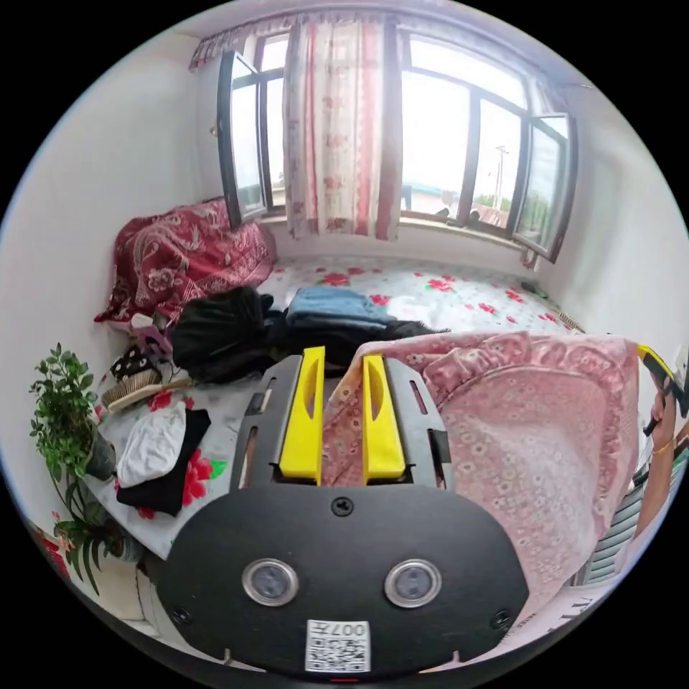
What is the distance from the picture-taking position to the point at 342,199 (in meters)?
1.164

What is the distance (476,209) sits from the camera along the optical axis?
1.291 metres

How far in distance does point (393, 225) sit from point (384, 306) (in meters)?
0.677

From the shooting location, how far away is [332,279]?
1.254 m

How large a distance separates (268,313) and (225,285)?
542mm

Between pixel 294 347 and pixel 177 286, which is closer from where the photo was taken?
pixel 294 347

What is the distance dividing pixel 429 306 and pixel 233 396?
3.372 ft

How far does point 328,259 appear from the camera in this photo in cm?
147.5

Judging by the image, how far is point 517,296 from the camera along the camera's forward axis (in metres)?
1.233

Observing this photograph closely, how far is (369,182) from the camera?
1.055 meters

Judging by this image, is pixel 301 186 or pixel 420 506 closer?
pixel 420 506

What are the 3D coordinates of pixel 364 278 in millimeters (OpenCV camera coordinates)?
(116, -471, 1271)

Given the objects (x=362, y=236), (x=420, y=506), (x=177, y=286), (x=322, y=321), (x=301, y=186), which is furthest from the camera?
(x=362, y=236)

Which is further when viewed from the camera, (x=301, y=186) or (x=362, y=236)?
(x=362, y=236)

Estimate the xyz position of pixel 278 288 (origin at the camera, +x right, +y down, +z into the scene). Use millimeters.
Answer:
(-429, -389, 1192)

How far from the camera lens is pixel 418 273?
4.458 ft

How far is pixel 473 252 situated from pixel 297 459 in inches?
72.78

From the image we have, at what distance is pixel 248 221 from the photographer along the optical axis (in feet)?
3.773

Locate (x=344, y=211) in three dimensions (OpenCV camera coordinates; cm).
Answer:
(-1.6, -96.4, 121.5)

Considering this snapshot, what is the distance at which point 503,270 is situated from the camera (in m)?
1.380

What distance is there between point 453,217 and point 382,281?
981mm

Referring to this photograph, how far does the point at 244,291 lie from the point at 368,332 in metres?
0.406

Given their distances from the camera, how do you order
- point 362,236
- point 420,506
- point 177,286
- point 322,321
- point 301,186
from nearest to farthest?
point 420,506 → point 322,321 → point 177,286 → point 301,186 → point 362,236
